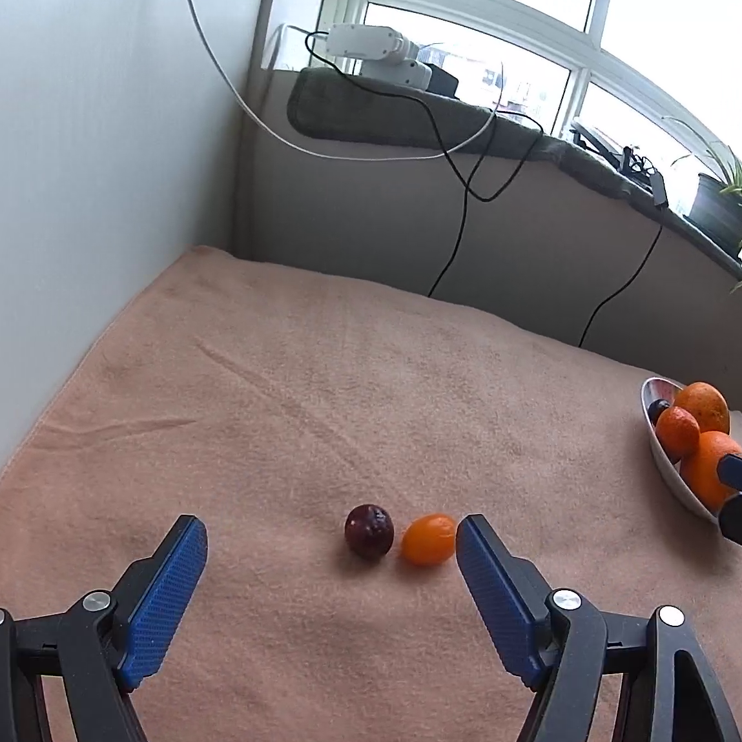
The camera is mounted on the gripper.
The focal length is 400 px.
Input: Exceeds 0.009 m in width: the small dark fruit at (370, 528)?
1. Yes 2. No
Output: 1
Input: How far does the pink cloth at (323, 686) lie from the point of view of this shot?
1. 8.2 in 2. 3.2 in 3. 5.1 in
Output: 3
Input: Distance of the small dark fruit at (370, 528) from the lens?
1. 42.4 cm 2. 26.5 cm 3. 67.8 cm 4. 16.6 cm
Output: 4
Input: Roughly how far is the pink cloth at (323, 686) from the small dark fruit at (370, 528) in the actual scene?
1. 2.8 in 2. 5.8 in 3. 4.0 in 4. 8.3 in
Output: 1
